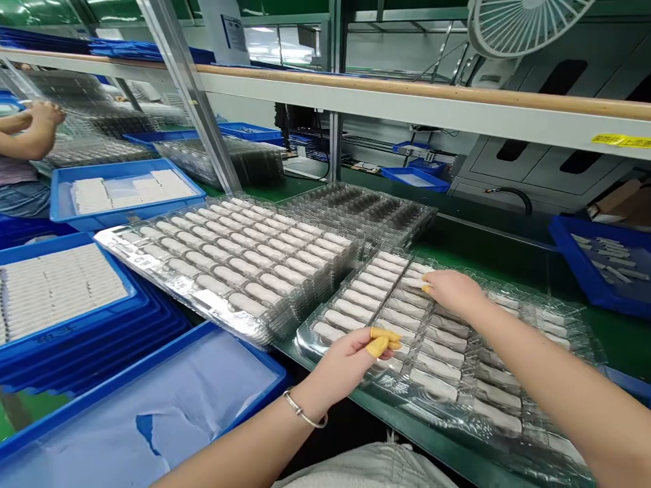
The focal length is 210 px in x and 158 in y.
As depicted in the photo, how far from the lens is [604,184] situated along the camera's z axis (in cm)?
89.9

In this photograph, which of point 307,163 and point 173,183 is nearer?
point 173,183

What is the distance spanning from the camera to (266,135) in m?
1.939

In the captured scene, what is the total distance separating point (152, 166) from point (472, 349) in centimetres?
157.9

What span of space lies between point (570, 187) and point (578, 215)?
25.5 centimetres

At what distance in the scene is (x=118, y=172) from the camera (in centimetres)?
118.3

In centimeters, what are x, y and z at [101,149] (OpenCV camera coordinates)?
(-111.5, -63.9, 131.0)

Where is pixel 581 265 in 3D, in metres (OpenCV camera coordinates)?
(0.819, 0.090, 0.539)

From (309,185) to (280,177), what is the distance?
0.147 meters

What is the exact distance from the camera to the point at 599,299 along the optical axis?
0.457 metres

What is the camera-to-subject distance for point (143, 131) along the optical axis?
1688 mm

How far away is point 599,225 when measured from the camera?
0.819 m

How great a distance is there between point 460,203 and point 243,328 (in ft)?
4.812

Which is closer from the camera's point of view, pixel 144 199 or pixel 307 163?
pixel 144 199

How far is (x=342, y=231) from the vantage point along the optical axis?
0.550m

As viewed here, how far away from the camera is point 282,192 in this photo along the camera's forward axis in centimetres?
111.2

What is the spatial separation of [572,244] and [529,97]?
79.5 cm

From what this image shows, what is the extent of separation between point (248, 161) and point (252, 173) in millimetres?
68

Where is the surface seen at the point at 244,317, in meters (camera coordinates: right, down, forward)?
(-0.132, 0.166, 0.391)

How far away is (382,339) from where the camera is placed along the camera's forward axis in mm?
271
